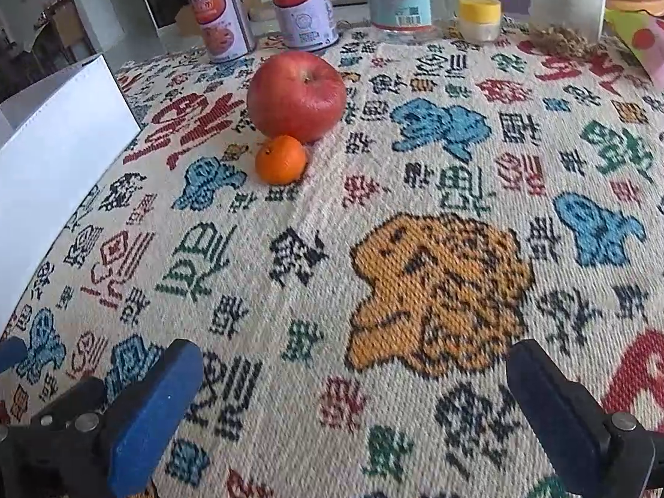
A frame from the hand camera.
- Work out whether the patterned tablecloth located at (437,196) or the small yellow-lidded jar is the more distant one.
- The small yellow-lidded jar is the farther one.
- gripper aperture needed for the little orange?
- 3.5 cm
- Estimate how far from the lens the little orange is.
- Close to 22.5 cm.
